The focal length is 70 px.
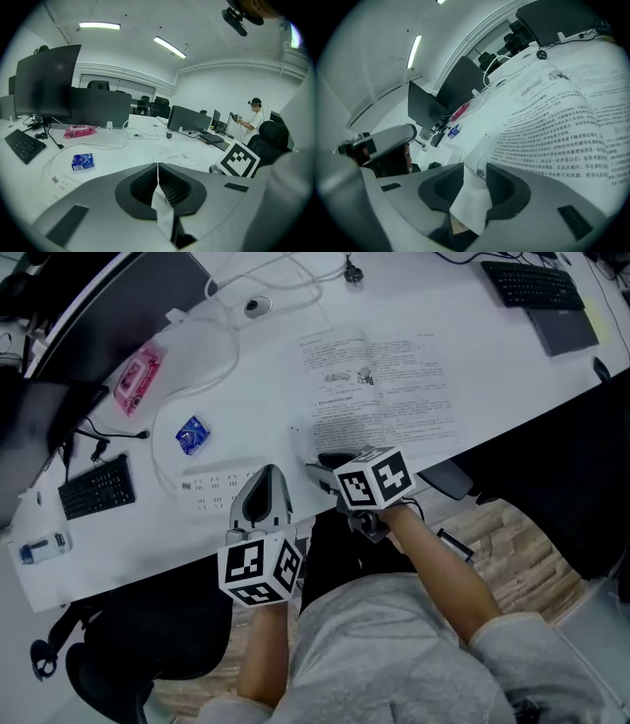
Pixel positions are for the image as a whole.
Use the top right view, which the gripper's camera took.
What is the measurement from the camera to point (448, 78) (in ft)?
1.48

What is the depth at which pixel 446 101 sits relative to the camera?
61.8 cm

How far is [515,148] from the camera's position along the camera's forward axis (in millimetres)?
107

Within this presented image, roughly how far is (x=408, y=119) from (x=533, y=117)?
318.2 centimetres

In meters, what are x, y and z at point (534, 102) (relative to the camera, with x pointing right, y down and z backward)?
(0.124, -0.051, -0.126)

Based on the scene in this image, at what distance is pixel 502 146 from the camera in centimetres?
12.9

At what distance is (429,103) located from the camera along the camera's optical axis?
522 millimetres

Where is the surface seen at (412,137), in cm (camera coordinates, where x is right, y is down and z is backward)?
(-9.3, 1.6, -9.3)

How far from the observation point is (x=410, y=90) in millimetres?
450

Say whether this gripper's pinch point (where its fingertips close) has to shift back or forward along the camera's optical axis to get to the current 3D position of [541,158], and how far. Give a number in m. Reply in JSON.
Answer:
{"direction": "back", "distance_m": 0.037}

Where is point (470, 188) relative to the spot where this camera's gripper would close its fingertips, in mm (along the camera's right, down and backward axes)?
(-1, 68, -16)

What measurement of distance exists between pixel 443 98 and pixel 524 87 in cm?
61.1

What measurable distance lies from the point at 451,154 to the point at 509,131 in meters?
0.21

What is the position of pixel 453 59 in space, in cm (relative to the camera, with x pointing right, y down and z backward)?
(-79.5, -259.0, -223.9)

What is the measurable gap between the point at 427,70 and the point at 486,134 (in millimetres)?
4357

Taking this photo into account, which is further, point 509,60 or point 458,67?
point 509,60

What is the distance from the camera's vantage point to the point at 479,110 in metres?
0.32

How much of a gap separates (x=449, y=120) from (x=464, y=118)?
1.266 ft

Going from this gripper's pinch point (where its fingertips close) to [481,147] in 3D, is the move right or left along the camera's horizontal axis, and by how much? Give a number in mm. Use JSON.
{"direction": "right", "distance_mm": 24}

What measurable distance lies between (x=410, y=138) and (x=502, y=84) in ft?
1.22

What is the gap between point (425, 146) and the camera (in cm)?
71.4

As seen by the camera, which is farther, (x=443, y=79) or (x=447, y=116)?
(x=443, y=79)

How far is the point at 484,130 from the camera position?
8.00 inches

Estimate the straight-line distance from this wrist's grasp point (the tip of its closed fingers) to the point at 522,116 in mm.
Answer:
130

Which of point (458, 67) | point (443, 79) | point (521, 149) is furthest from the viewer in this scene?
point (443, 79)

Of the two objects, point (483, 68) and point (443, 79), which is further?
point (443, 79)

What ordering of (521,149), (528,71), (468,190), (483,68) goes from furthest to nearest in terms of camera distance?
(483,68), (528,71), (468,190), (521,149)
